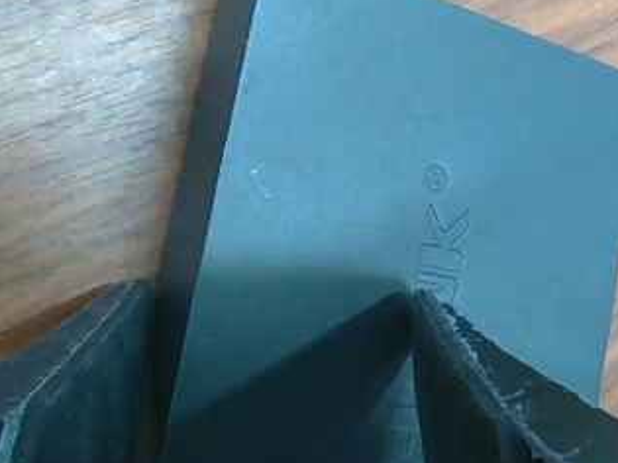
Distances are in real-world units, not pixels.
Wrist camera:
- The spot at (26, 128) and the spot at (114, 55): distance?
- The Euclidean distance from the spot at (26, 128) to the spot at (114, 55) measures 2.2 centimeters.
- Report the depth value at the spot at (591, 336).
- Measured from the camera, the spot at (591, 336) is 16.7 centimeters away.
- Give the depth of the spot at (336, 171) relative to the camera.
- The depth of the spot at (336, 171) is 14.2 centimeters.
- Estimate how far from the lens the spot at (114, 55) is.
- The camera is separated from the spot at (114, 55) by 14.9 centimeters.
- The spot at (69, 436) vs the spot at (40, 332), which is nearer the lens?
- The spot at (69, 436) and the spot at (40, 332) differ in depth, and the closer of them is the spot at (69, 436).
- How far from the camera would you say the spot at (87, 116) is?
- The depth of the spot at (87, 116) is 14.8 centimeters.
